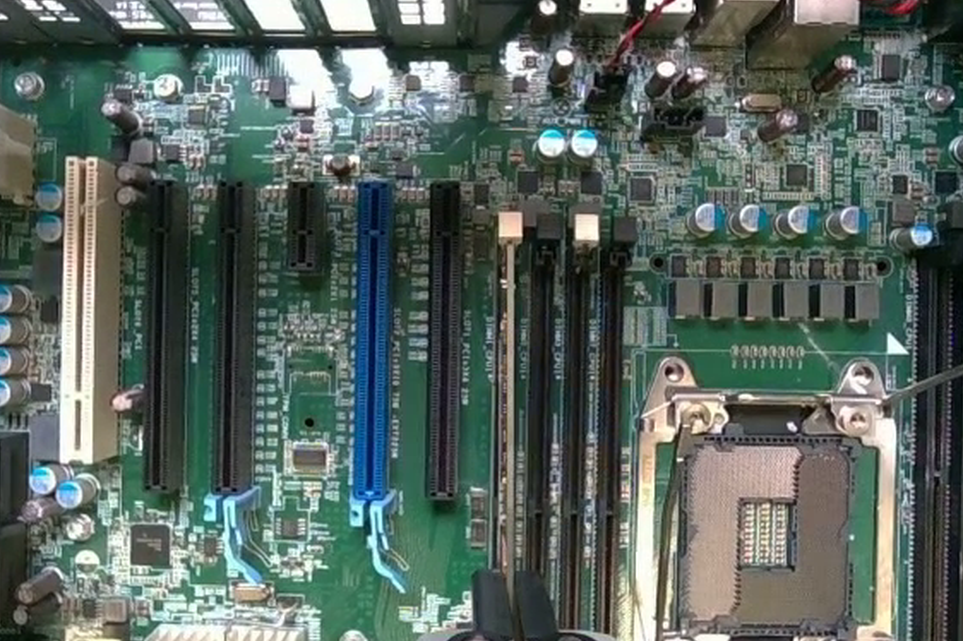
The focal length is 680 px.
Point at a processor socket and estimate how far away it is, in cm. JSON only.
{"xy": [759, 528], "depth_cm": 19.8}
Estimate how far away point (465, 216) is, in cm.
20.1
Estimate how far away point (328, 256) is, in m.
0.202
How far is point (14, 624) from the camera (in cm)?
20.0
